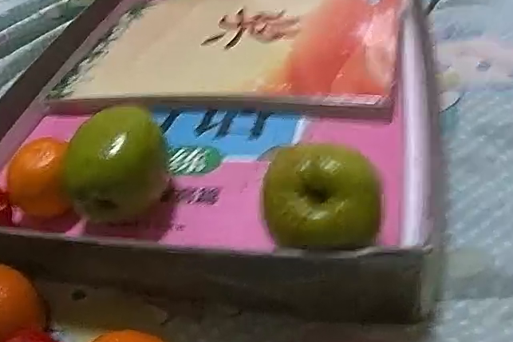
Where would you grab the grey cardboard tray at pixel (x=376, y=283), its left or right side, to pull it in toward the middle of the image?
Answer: Left
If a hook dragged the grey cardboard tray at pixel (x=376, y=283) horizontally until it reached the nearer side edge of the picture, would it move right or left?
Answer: Right
